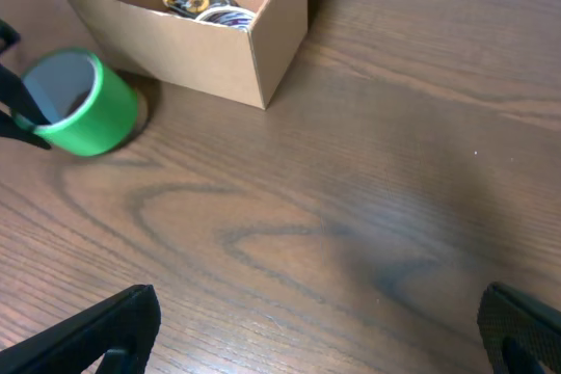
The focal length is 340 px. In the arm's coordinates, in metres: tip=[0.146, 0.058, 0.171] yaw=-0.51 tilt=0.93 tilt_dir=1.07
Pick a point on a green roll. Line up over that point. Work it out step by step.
Green roll: at (92, 108)
Where the gripper would land: (318, 347)
Error right in the image ≈ -0.190 m
Error up in the image ≈ 0.174 m
Image right, in the arm's axes = (cos(yaw), sin(yaw)) = (cos(-0.51), sin(-0.51)) = (0.873, -0.488)
Image up, in the arm's axes = (-sin(yaw), cos(yaw)) = (0.488, 0.873)
Move = error right × image right + error up × image up = -0.190 × (0.873, -0.488) + 0.174 × (0.488, 0.873) = (-0.081, 0.245) m
New position = tip + move = (0.146, 0.058) + (-0.081, 0.245) = (0.065, 0.303) m
Distance to move = √((-0.081)² + 0.245²) = 0.258 m
Lined up already (within 0.02 m)? 0.258 ≥ 0.02, so no
